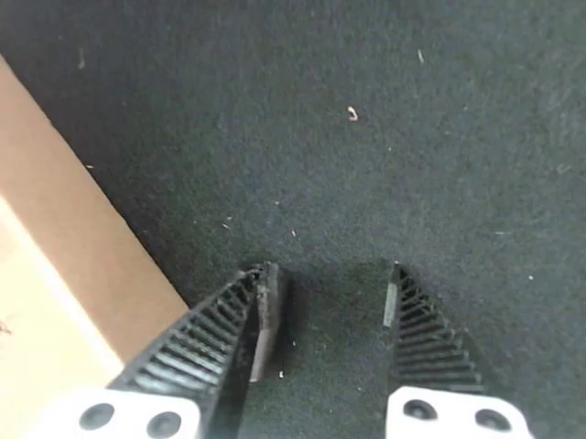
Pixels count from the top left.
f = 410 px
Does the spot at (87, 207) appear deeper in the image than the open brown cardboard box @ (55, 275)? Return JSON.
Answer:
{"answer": true}
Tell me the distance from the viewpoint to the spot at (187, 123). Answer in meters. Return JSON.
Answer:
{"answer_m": 0.143}
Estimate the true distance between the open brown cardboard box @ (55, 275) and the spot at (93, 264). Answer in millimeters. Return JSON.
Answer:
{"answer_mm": 13}
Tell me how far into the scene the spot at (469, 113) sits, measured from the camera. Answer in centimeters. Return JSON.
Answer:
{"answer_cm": 11.6}
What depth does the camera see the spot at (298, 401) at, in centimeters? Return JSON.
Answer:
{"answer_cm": 14.2}
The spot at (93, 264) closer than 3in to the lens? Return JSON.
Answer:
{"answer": false}
